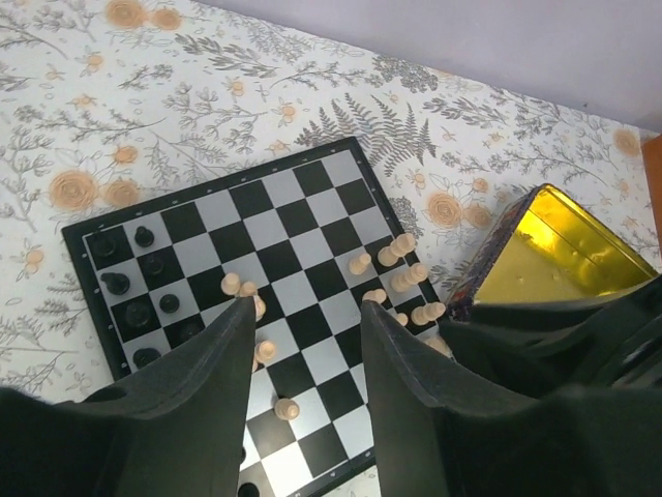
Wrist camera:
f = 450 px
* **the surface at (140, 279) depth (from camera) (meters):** 0.36
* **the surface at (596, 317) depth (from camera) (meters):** 0.16
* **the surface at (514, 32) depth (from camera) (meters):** 0.48
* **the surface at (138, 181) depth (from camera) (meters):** 0.40
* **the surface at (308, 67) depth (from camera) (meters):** 0.49
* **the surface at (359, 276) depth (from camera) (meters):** 0.41
